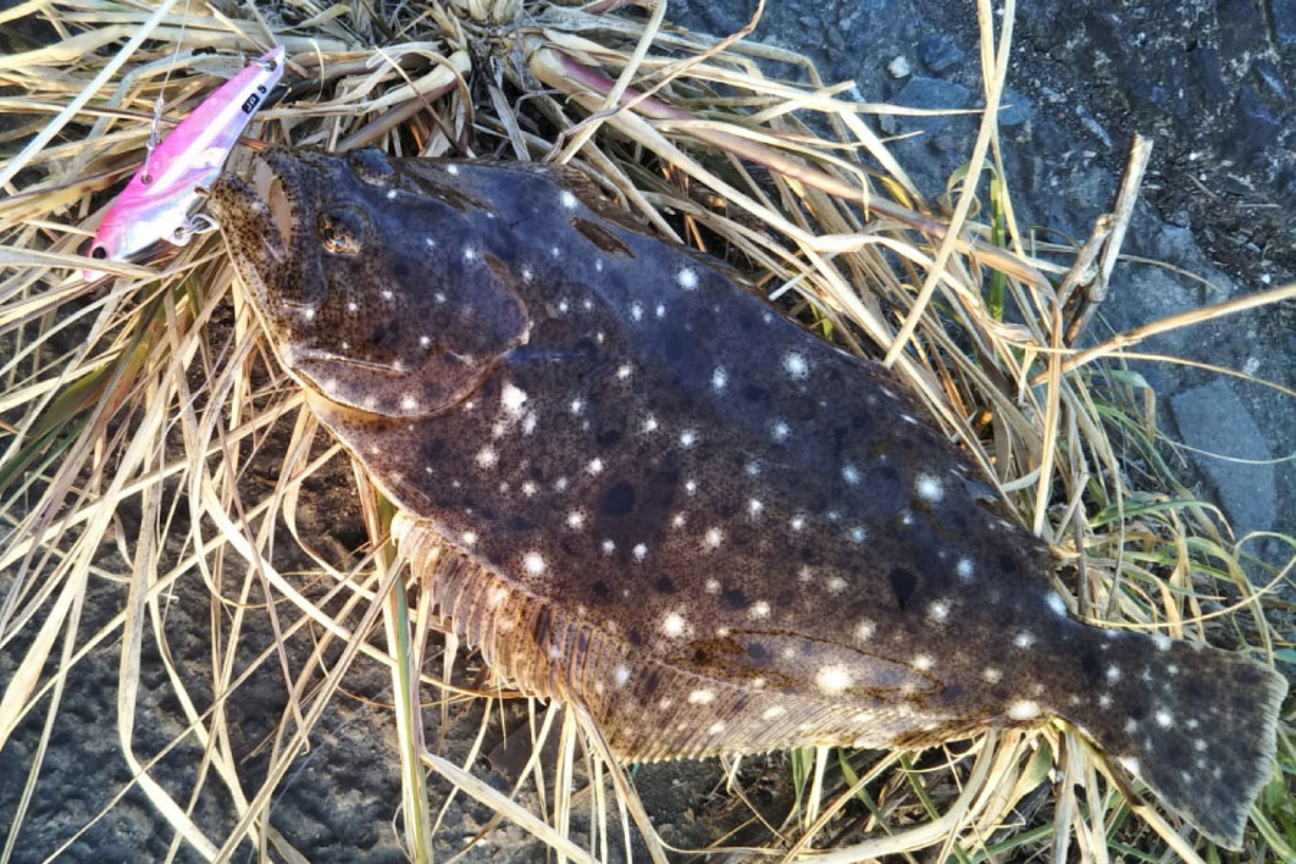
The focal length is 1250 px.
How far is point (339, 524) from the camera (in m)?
0.44
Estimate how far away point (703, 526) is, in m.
0.36
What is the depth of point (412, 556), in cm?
38.5
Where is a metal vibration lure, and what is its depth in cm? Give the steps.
Position in the image: (185, 167)
Edge pixels: (90, 280), (282, 49)
Apparent size = sqrt((282 - 90)^2 + (280 - 49)^2) = 300 px
Physical size: about 9.0 cm
Distance = focal length * physical size / apparent size = 1250 * 9.0 / 300 = 37.5 cm
